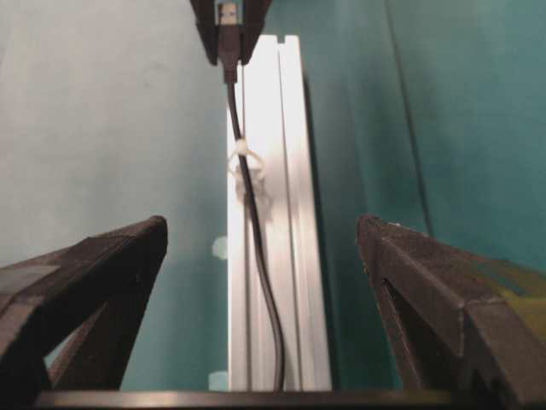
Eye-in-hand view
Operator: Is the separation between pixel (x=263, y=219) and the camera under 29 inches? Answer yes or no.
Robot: Yes.
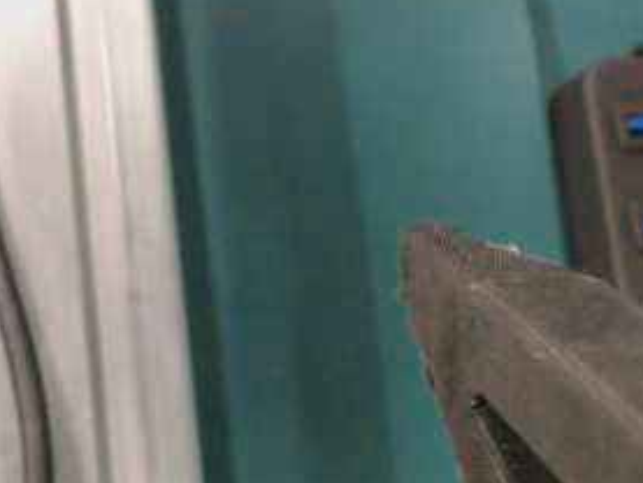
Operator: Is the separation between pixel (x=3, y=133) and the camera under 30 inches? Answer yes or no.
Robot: Yes.
